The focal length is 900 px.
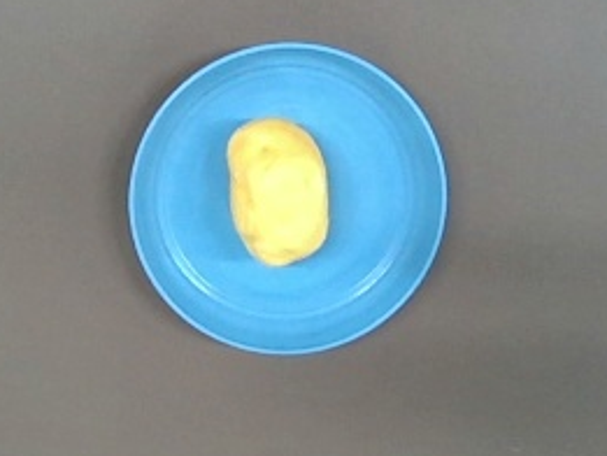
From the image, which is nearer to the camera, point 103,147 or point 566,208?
point 103,147

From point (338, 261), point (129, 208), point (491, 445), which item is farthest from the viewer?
point (491, 445)

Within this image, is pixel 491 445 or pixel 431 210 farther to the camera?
pixel 491 445

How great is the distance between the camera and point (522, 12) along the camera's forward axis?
0.571 m

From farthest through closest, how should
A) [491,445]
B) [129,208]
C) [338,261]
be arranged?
[491,445]
[338,261]
[129,208]

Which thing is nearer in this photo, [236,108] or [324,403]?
[236,108]

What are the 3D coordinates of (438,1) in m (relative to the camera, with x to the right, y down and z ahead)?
(0.083, -0.142, 0.564)

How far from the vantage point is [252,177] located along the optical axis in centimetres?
53.5

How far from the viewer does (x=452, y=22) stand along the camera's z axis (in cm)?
56.8

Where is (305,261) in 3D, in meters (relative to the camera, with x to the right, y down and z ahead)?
(0.001, 0.021, 0.587)

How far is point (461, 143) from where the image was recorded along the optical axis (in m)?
0.586

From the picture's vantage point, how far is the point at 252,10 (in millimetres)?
553

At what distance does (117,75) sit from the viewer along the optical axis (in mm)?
553

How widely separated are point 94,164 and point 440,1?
24.0 cm

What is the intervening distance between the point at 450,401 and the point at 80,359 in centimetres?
25.1

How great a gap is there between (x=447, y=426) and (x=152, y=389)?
20.3cm

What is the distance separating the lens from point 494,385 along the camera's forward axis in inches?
24.61

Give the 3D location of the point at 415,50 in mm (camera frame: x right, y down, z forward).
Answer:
(69, -112, 570)

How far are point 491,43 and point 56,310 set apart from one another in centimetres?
32.8

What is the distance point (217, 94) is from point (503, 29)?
18.4cm

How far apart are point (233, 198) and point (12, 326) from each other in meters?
0.173

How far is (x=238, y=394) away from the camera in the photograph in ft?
1.997

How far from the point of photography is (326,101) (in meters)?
0.566
